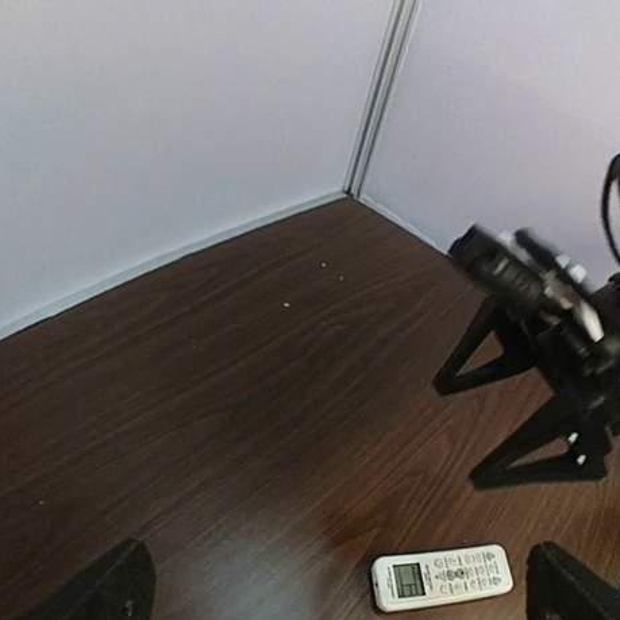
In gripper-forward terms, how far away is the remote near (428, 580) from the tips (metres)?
0.169 m ahead.
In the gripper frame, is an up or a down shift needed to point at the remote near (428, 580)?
Move the gripper down.
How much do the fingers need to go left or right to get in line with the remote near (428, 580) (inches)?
Roughly 3.1 in right.
